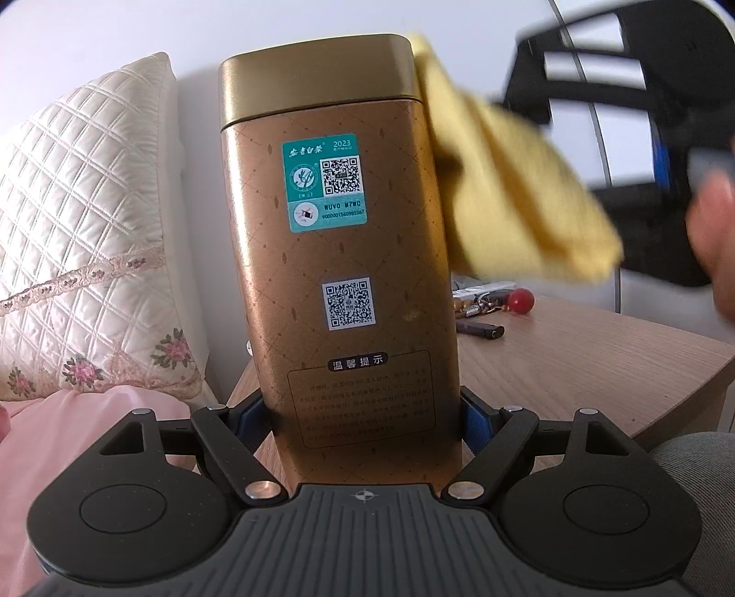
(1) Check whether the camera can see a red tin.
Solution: nope
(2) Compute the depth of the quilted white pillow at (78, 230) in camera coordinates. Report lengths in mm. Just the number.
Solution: 350
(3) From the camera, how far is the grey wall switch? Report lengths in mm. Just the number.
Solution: grey wall switch not visible
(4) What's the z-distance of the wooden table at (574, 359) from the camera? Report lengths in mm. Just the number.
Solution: 204
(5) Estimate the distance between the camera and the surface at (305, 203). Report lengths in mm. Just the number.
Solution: 90
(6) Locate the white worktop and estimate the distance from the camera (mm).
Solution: can't see any white worktop
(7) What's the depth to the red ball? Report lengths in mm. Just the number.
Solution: 354
